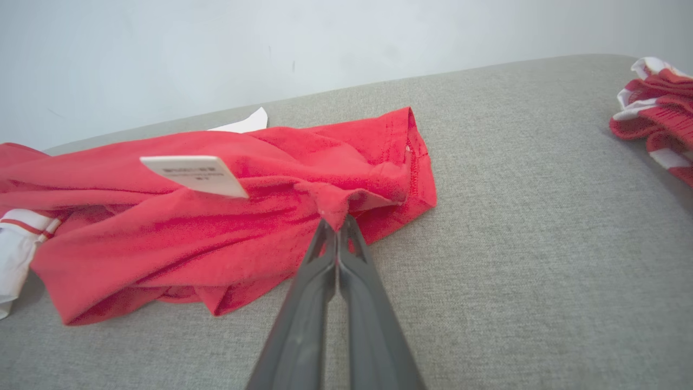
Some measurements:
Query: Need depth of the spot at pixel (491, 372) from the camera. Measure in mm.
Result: 109 mm
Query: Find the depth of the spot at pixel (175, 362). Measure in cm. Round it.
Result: 13 cm
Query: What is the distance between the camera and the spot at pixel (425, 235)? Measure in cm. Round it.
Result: 15 cm
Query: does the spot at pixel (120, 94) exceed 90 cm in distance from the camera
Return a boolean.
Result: false
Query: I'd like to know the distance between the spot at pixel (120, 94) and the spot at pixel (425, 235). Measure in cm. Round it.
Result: 69 cm
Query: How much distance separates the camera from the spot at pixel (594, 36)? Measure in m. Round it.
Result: 0.42 m
